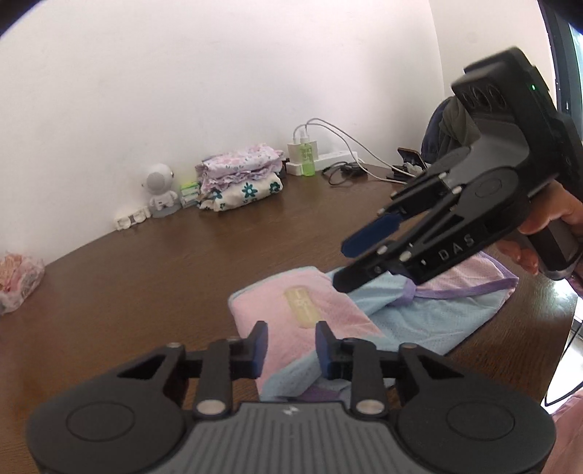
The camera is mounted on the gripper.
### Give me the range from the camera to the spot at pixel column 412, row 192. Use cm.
about 19.6 cm

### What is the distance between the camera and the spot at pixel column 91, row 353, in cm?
about 24.0 cm

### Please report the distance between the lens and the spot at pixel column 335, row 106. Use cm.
about 78.7 cm

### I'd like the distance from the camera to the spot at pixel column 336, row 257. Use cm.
about 33.6 cm

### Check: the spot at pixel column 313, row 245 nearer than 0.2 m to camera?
no

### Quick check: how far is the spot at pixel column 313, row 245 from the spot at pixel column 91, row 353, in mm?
about 323 mm

